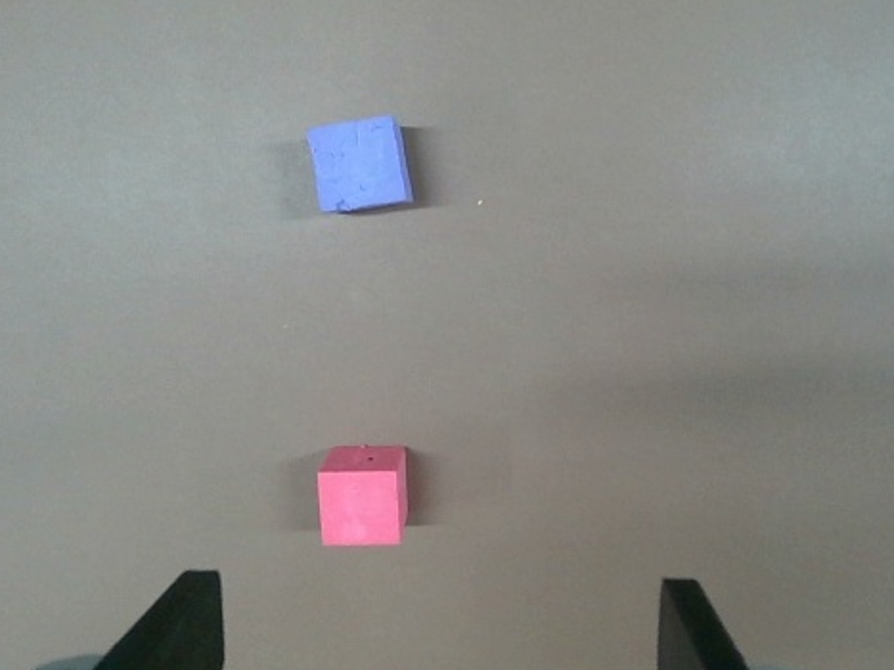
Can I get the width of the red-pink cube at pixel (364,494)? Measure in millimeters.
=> About 68 mm.
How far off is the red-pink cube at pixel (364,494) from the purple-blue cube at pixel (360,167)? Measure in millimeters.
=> About 241 mm.
